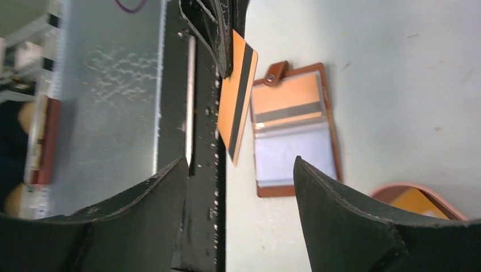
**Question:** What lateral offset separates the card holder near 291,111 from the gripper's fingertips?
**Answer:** Maybe 63 mm to the right.

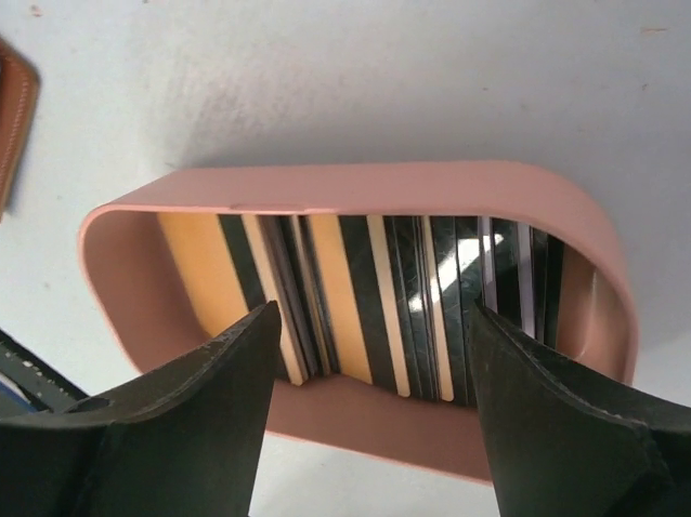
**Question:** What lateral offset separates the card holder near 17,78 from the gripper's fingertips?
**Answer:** Maybe 148 mm to the left.

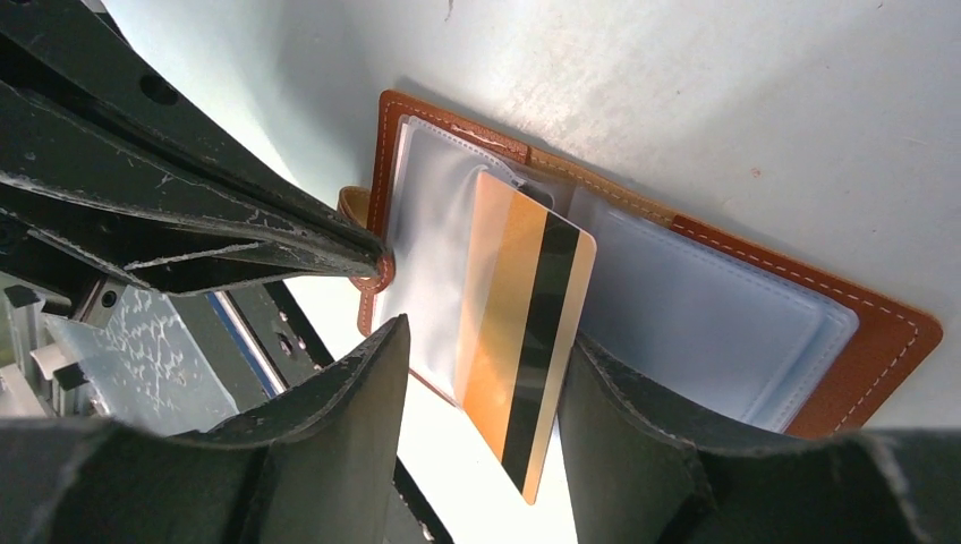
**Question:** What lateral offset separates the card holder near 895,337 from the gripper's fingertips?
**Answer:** Maybe 89 mm to the right.

